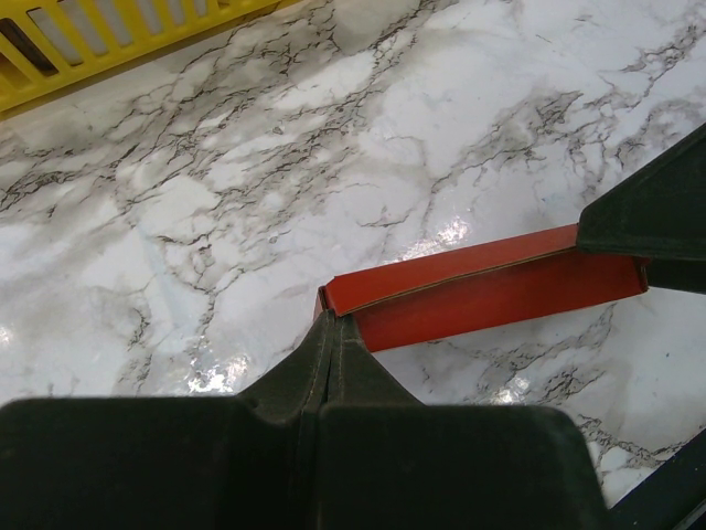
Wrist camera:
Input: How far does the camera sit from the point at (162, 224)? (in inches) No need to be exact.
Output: 9 in
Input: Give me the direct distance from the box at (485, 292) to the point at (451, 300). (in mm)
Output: 13 mm
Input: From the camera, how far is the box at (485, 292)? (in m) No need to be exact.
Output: 0.16 m
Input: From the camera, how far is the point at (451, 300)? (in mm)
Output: 153 mm
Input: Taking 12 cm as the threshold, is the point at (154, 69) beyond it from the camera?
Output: Yes
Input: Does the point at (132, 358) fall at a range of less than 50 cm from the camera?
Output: Yes
